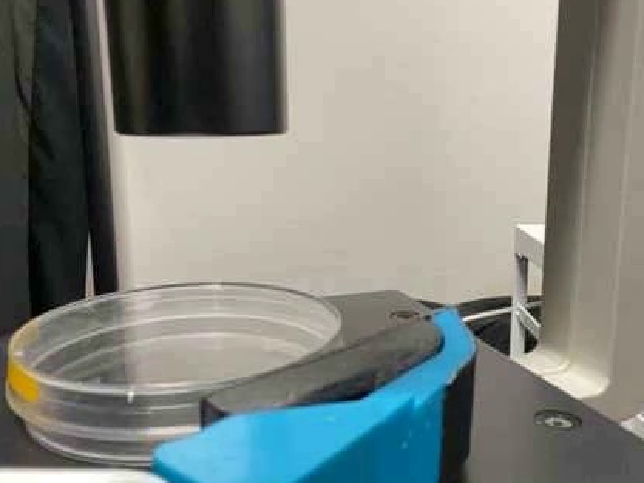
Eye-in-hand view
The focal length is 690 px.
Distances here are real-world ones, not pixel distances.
I want to know how far the point at (579, 124) is from the point at (406, 307).
0.094 metres
How much distance separates the camera from the point at (579, 124)?
0.223 metres
How far is the point at (201, 102) from me, looking through this camera?
0.168 metres
Guess how far the point at (244, 122) is from the lens.
0.171 metres
distance from camera to the point at (581, 472)?
0.156 metres
How far are the point at (581, 472) and the point at (244, 122) from each other?
0.114 metres
camera to the point at (590, 133) distance pls
0.220 metres
Which is nearer in depth, the point at (618, 16) or the point at (406, 307)?
The point at (618, 16)
